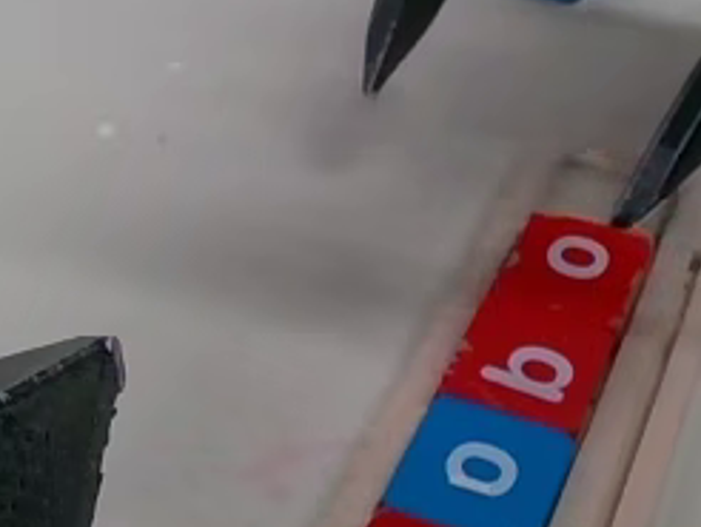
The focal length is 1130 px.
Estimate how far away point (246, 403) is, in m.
0.235
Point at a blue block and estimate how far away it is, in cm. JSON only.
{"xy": [451, 482], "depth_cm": 22.2}
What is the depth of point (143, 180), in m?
0.286
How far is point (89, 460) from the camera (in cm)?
9.4
